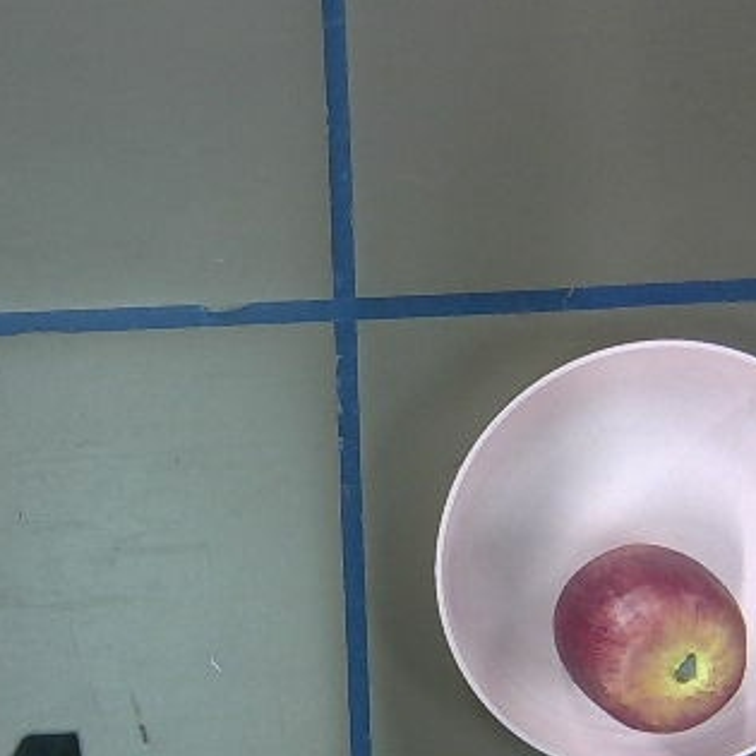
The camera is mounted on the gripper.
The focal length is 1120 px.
1. Could a parallel gripper set to 17cm close around the apple? True or false?
true
